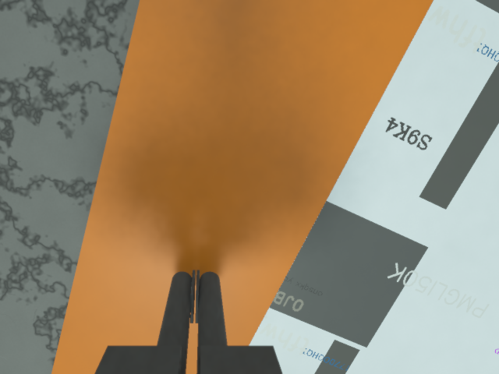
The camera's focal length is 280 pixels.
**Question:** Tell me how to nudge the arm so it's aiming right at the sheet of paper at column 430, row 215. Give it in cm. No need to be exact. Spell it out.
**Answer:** right by eleven centimetres / up by three centimetres

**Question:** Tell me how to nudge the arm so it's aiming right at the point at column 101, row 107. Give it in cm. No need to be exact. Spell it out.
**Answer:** left by four centimetres / up by eight centimetres

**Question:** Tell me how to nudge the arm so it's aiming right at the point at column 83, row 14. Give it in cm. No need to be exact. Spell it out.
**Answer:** left by four centimetres / up by eleven centimetres

